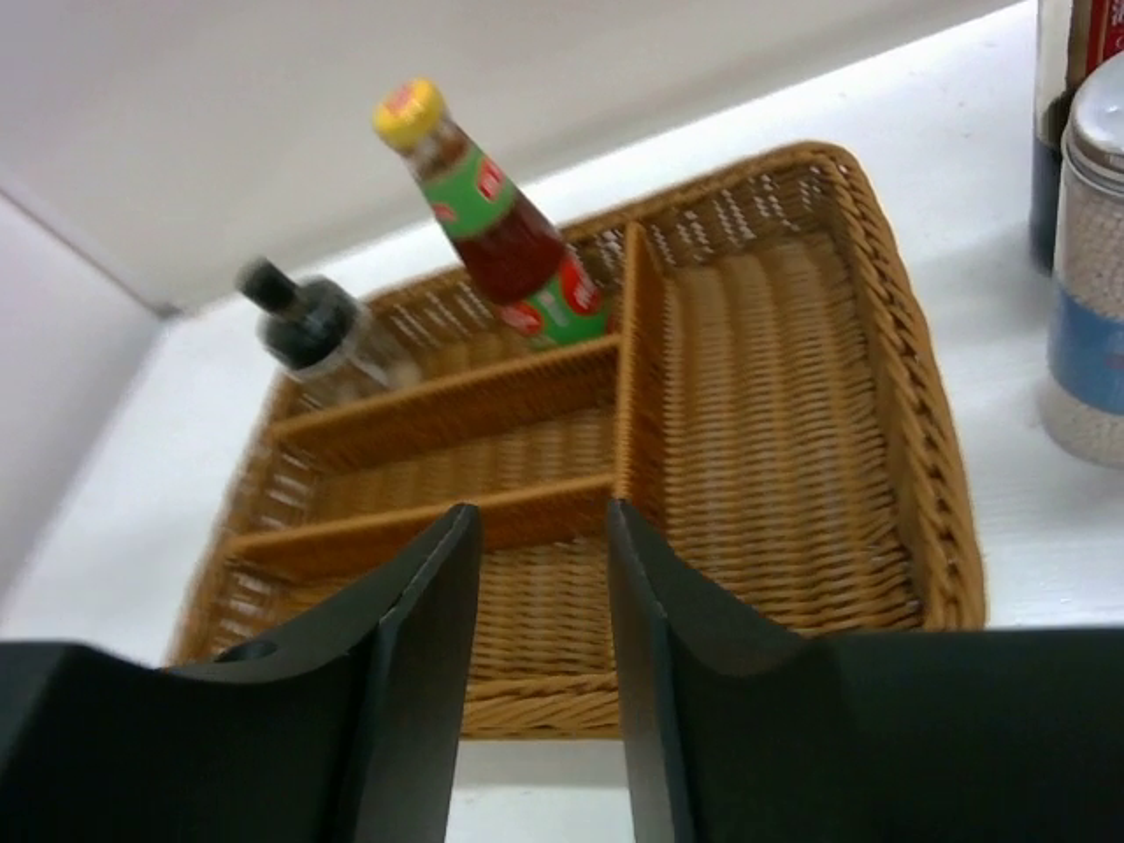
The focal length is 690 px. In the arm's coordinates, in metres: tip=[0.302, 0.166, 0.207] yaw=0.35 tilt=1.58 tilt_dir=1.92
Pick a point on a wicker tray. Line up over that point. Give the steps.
Wicker tray: at (763, 404)
Spot straight below the gripper: (769, 736)
Error right in the image: about 0.029 m
Error up in the image: about 0.158 m
Image right, in the arm's axes = (cos(yaw), sin(yaw)) = (cos(0.35), sin(0.35)) = (0.939, 0.343)
Image up, in the arm's axes = (-sin(yaw), cos(yaw)) = (-0.343, 0.939)
Move = error right * image right + error up * image up = 0.029 * (0.939, 0.343) + 0.158 * (-0.343, 0.939) = (-0.027, 0.158) m
Goal = tip + move = (0.302, 0.166) + (-0.027, 0.158) = (0.275, 0.324) m
Length of the move = sqrt((-0.027)^2 + 0.158^2) = 0.160 m
Lined up before moving (within 0.02 m)? 0.160 >= 0.02, so no
